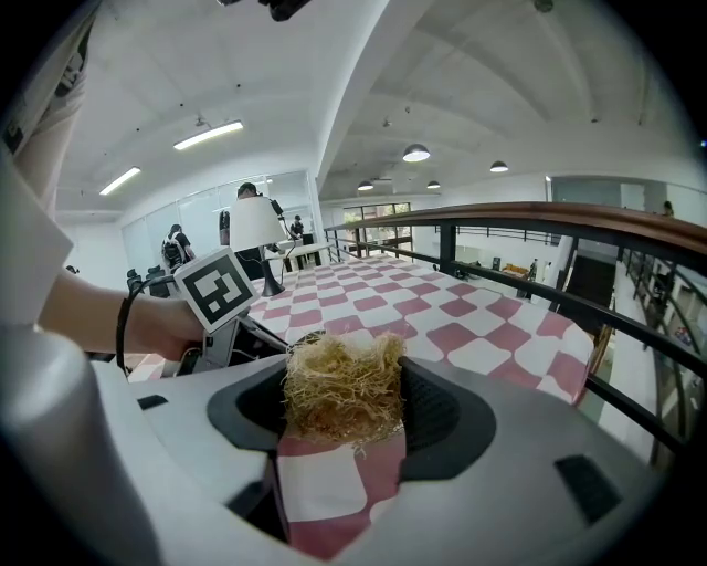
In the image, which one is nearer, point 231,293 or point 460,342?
point 231,293

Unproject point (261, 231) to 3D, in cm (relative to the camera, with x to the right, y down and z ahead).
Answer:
(-28.9, -15.0, 50.0)

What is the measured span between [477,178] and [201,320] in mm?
7310

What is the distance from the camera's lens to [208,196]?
9.212ft

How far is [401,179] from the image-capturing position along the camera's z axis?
566.0cm

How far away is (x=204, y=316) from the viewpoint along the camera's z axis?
0.126 meters

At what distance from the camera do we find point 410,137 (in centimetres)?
375.2

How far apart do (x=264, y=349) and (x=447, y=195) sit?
8.068 metres

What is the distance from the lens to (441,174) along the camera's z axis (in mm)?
5772

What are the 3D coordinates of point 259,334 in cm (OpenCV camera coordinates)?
(-10.5, 6.6, 17.5)

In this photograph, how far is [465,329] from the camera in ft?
0.904

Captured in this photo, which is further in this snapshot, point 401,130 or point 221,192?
point 401,130

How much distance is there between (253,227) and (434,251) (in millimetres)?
8491

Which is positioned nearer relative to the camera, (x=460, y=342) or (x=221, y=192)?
(x=460, y=342)

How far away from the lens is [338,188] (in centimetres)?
566.6

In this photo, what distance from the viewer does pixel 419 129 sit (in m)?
3.346

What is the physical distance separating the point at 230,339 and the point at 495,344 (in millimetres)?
381

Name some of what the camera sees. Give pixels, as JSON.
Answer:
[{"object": "scrubber", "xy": [344, 386]}]
